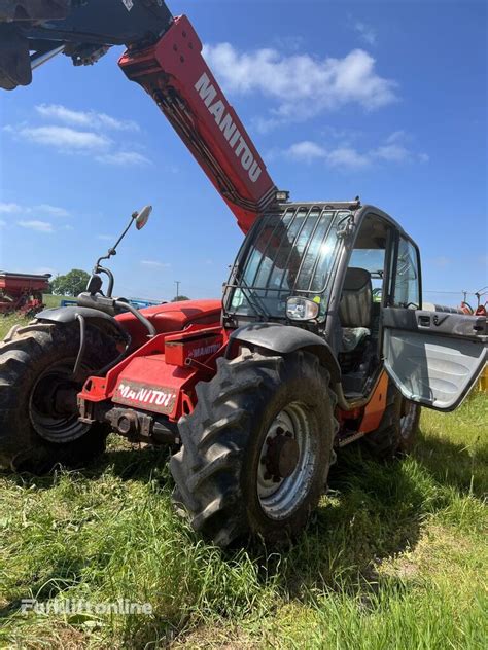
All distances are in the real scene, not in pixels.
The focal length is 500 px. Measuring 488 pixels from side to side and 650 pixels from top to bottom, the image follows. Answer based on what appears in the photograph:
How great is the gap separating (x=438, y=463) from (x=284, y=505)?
2300 millimetres

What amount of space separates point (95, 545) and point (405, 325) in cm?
260

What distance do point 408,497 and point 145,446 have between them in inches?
87.9

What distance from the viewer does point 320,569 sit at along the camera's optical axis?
2820 millimetres

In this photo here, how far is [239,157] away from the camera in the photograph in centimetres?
455

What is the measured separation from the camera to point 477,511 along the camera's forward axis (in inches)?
143

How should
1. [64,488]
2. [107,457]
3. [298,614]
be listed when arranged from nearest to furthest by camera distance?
1. [298,614]
2. [64,488]
3. [107,457]

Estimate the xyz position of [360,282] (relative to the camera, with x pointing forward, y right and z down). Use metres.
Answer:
(4.56, 1.07, -0.39)

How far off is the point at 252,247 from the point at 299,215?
0.48 m

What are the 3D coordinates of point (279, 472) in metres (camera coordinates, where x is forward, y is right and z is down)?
(2.93, 0.21, 0.86)

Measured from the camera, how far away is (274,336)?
2951 mm

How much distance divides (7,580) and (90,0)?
3.54 metres

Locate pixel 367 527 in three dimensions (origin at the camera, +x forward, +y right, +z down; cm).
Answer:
(331, 81, 134)

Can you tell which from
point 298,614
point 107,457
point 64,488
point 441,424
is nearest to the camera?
point 298,614

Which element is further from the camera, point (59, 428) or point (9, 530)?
point (59, 428)

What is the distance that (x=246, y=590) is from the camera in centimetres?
248

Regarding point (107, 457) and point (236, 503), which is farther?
point (107, 457)

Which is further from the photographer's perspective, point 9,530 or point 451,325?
point 451,325

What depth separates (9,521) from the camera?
2975mm

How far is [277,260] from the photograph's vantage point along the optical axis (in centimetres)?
415

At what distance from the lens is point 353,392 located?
398 centimetres

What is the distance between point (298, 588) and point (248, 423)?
91 centimetres

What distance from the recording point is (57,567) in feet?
8.54
